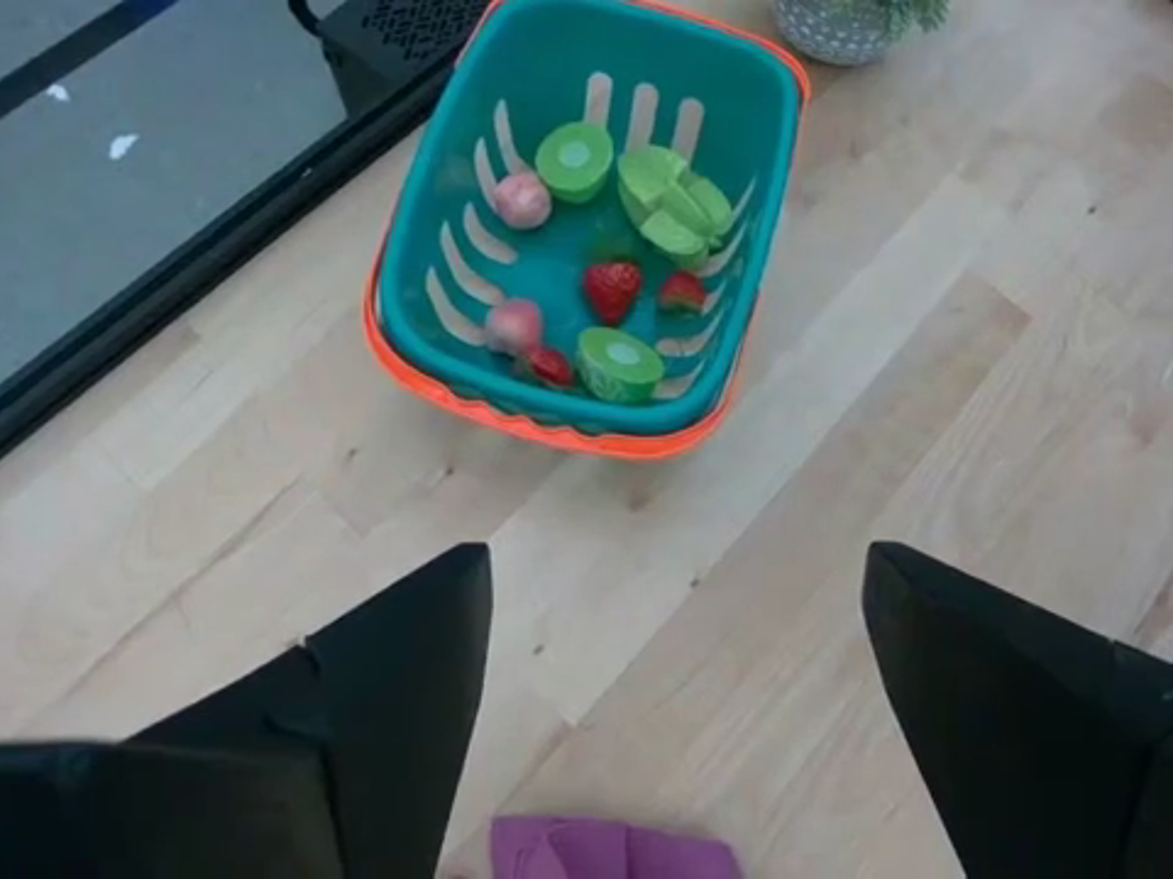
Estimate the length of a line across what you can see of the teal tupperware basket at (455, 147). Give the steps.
Real size ~ 16.3 cm
Edges: (409, 169), (764, 269)
Size in the image = sqrt((764 - 409)**2 + (269 - 169)**2) = 369 px
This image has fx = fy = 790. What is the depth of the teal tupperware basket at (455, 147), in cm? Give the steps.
Distance from the camera = focal length * real size / size in the image = 790 * 16.3 / 369 = 34.9 cm
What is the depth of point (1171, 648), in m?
0.411
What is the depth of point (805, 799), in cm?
37.5
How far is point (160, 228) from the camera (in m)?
1.346
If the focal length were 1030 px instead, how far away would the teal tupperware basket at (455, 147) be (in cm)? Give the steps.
Distance from the camera = focal length * real size / size in the image = 1030 * 16.3 / 369 = 45.5 cm
